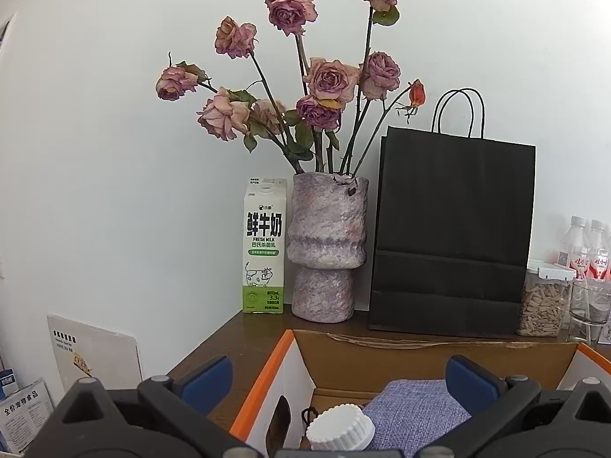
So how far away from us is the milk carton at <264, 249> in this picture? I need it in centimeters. The milk carton at <264, 249> sits about 55.2 centimeters away.
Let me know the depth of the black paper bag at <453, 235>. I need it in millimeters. The black paper bag at <453, 235> sits about 502 millimeters away.
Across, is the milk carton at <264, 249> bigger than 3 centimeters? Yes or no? yes
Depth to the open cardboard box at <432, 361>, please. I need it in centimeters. It's about 31.9 centimeters away.
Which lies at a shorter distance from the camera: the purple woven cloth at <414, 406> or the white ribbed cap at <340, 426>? The closer one is the white ribbed cap.
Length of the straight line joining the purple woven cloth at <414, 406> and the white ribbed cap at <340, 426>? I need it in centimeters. About 5.8 centimeters apart.
